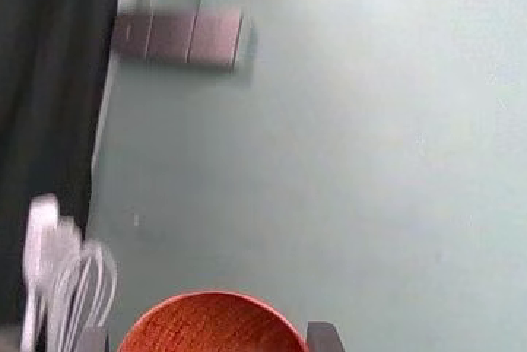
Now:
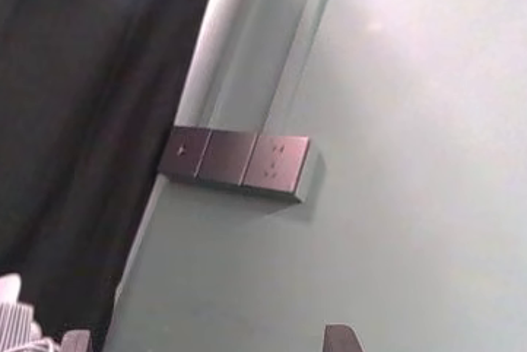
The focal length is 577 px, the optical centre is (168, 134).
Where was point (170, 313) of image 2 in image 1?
[140, 174]
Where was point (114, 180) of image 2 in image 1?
[72, 68]
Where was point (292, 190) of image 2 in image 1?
[231, 63]
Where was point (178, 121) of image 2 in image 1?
[121, 6]
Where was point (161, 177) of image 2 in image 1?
[114, 53]
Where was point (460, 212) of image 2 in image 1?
[369, 66]
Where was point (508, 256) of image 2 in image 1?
[406, 99]
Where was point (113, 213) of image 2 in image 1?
[77, 98]
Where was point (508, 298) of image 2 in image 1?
[405, 132]
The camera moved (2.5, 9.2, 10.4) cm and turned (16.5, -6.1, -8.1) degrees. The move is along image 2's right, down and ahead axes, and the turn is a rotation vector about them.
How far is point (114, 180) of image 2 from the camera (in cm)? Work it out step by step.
In image 1: (72, 68)
Lens distortion: small
Without the rotation = (72, 68) rotated by (-16.5, 6.1, 8.1) degrees = (132, 226)
Shift in y = 226 - 180 = 46 px
Pixels from centre = 226 - 134 = 92 px
Depth = (focal length * move down - pixels from centre * move ahead) / shift = (577 * 9.2 - 92 * 10.4) / 46 = (5308.4 - 956.8) / 46 = 4351.6 / 46 = 94.6 cm
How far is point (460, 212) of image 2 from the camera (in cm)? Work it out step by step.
In image 1: (369, 66)
Lens distortion: small
Without the rotation = (369, 66) rotated by (-16.5, 6.1, 8.1) degrees = (441, 269)
Shift in y = 269 - 212 = 57 px
Pixels from centre = 269 - 134 = 135 px
Depth = (focal length * move down - pixels from centre * move ahead) / shift = (577 * 9.2 - 135 * 10.4) / 57 = (5308.4 - 1404) / 57 = 3904.4 / 57 = 68.5 cm
